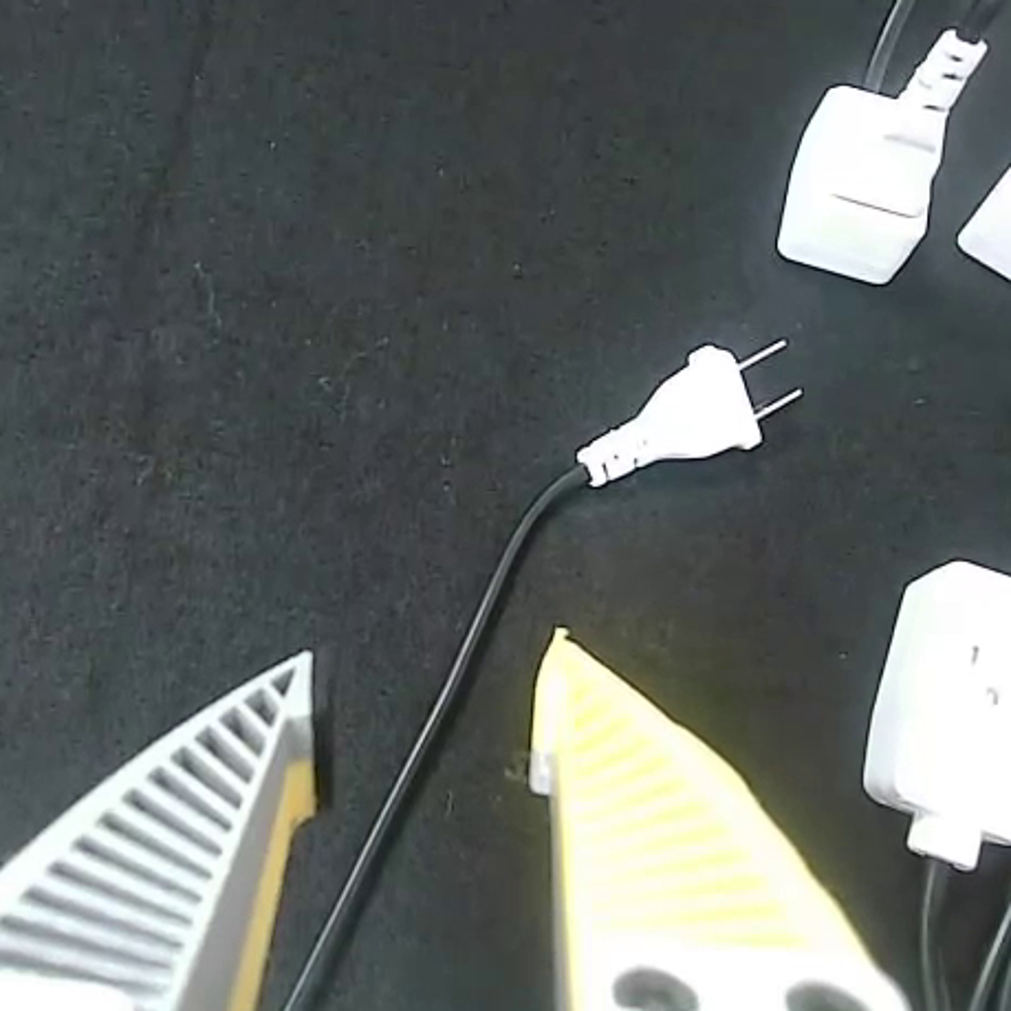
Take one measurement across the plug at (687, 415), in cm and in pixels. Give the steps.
True size ≈ 1.9 cm
Edges: (677, 374), (698, 459)
Apparent size = √((698 - 677)² + (459 - 374)²) = 88 px
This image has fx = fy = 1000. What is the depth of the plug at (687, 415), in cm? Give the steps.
Depth = focal length · true size / apparent size = 1000 · 1.9 / 88 = 21.6 cm
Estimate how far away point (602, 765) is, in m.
0.102
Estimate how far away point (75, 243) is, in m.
0.241
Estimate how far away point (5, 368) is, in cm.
22.6
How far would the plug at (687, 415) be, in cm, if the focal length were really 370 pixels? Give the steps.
Depth = focal length · true size / apparent size = 370 · 1.9 / 88 = 8.0 cm
